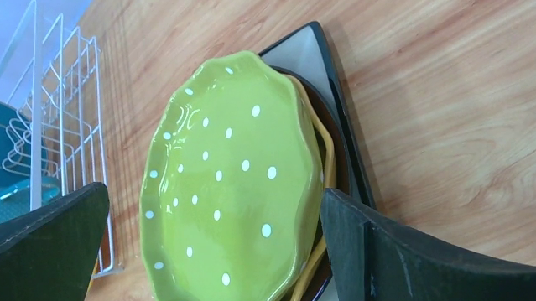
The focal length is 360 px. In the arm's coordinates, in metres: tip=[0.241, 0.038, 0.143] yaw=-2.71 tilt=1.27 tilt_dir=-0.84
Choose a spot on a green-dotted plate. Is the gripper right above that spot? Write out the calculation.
Green-dotted plate: pixel (236, 194)
Going straight down, the gripper lands at: (300, 205)
Gap right in the picture: about -0.057 m
Gap up in the picture: about 0.013 m
Picture right, in the arm's axes = (cos(yaw), sin(yaw)) = (cos(-2.71), sin(-2.71)) = (-0.908, -0.418)
Picture up, in the arm's axes = (-sin(yaw), cos(yaw)) = (0.418, -0.908)
Move = gap right * picture right + gap up * picture up = -0.057 * (-0.908, -0.418) + 0.013 * (0.418, -0.908) = (0.057, 0.012) m
New position = tip + move = (0.241, 0.038) + (0.057, 0.012) = (0.298, 0.050) m
Length of the move = sqrt(0.057^2 + 0.012^2) = 0.058 m
Lined up (within 0.02 m)? 0.058 >= 0.02, so no
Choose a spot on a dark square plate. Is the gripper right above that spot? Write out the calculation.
Dark square plate: pixel (312, 50)
Going straight down, the gripper lands at: (300, 205)
Gap right in the picture: about -0.011 m, ignoring height (the point only appears right of the landing spot because of the viewpoint)
Gap up in the picture: about 0.117 m
Picture right, in the arm's axes = (cos(yaw), sin(yaw)) = (cos(-2.71), sin(-2.71)) = (-0.908, -0.418)
Picture up, in the arm's axes = (-sin(yaw), cos(yaw)) = (0.418, -0.908)
Move = gap right * picture right + gap up * picture up = -0.011 * (-0.908, -0.418) + 0.117 * (0.418, -0.908) = (0.059, -0.102) m
New position = tip + move = (0.241, 0.038) + (0.059, -0.102) = (0.300, -0.064) m
Length of the move = sqrt(0.059^2 + (-0.102)^2) = 0.118 m
Lined up (within 0.02 m)? 0.118 >= 0.02, so no
